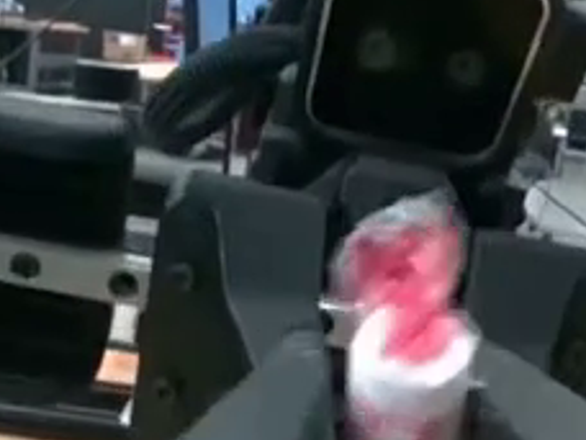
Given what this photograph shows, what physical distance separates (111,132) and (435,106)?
0.219 ft

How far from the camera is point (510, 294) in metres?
0.145

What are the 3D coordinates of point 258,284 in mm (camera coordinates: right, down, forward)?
(-6, 11, 141)

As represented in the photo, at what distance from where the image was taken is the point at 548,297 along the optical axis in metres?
0.146

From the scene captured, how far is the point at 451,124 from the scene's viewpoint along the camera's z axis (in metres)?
0.177

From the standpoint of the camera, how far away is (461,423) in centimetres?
9.5

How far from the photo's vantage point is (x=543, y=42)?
0.162 metres

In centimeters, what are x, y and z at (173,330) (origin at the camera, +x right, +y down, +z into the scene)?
(-2.2, 2.0, 15.2)

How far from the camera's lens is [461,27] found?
163mm

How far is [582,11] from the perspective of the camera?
16.0cm

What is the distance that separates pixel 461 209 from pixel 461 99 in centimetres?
2.3

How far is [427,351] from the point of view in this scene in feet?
0.315

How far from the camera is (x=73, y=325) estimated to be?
0.592ft

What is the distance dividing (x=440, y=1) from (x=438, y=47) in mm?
10

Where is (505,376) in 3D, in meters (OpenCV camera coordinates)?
(0.023, 0.017, 0.091)

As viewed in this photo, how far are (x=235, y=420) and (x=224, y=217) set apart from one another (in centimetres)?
7.0

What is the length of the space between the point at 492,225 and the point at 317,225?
0.159 feet
